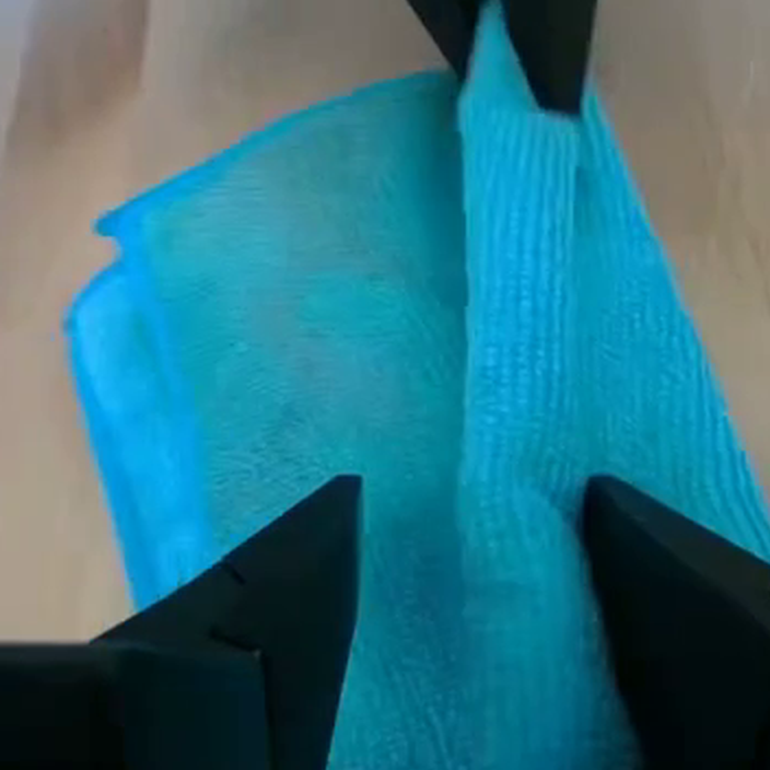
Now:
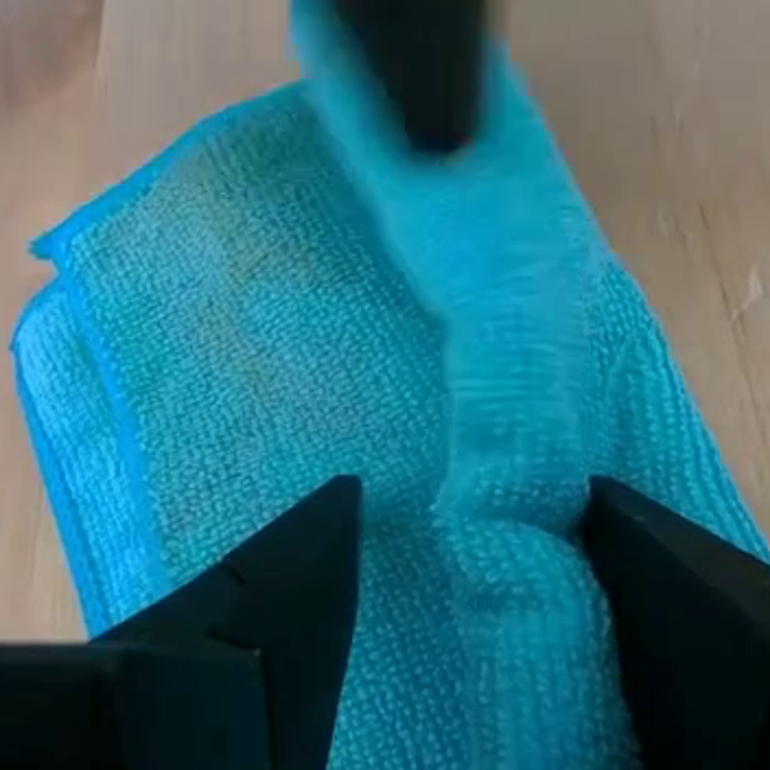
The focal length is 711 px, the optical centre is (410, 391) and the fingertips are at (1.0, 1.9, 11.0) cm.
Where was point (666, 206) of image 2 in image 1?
[718, 238]
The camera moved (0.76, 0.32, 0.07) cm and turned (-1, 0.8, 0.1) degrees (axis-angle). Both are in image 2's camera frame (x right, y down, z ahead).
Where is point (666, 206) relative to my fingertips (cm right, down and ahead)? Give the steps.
Match in image 1: (718, 238)
Lens distortion: small
Without the rotation = (718, 238) rotated by (1, -0.8, -0.1) degrees = (707, 225)
Parallax in x = 707 - 666 = 41 px
Pixels from centre = 707 - 410 = 297 px
Depth = (focal length × move right - pixels from centre × move ahead) / parallax = (711 × 0.76 - 297 × 0.07) / 41 = (540.36 - 20.79) / 41 = 519.57 / 41 = 12.7 cm
Right of the camera = (x - centre x) × depth / focal length = (666 - 410) × 12.7 / 711 = 4.6 cm
Down from the camera = (y - centre y) × depth / focal length = (206 - 391) × 12.7 / 711 = -3.3 cm
From the fingertips = (right, down, depth) - fingertips = (4.6, -3.3, 12.7) - (1.0, 1.9, 11.0) = (3.6, -5.2, 1.7) cm
Between the fingers? no
